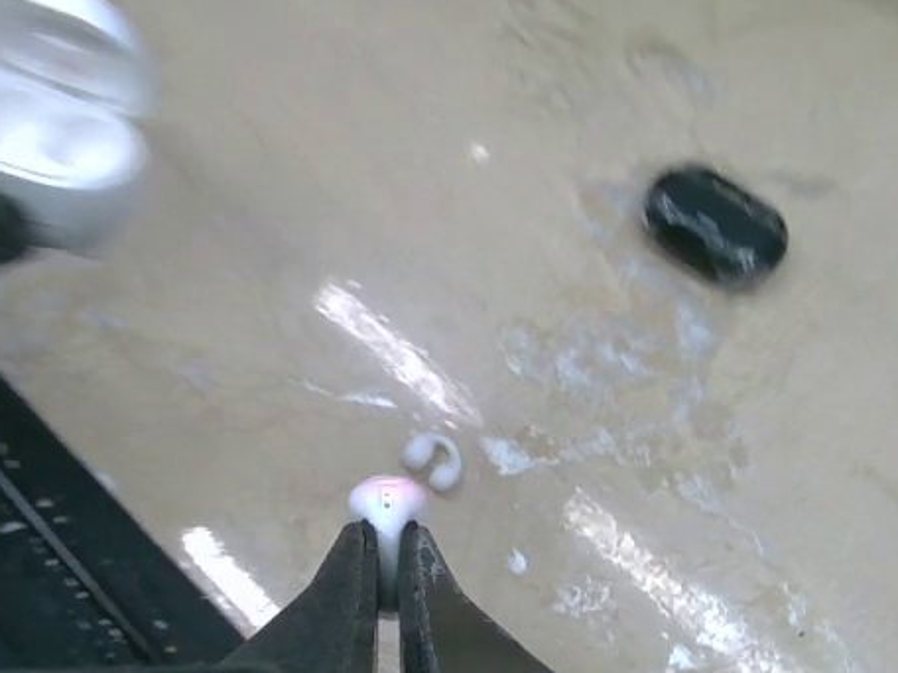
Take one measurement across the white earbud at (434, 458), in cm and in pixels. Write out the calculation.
True size ≈ 2.8 cm
Edges: (410, 439), (459, 478)
Size in pixels = √((459 - 410)² + (478 - 439)²) = 63 px
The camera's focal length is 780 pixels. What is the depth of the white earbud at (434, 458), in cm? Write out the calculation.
Depth = focal length · true size / size in pixels = 780 · 2.8 / 63 = 34.7 cm
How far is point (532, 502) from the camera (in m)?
0.34
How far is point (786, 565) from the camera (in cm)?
31.9
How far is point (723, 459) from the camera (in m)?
0.33
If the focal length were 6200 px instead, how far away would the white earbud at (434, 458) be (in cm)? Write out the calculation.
Depth = focal length · true size / size in pixels = 6200 · 2.8 / 63 = 275.6 cm
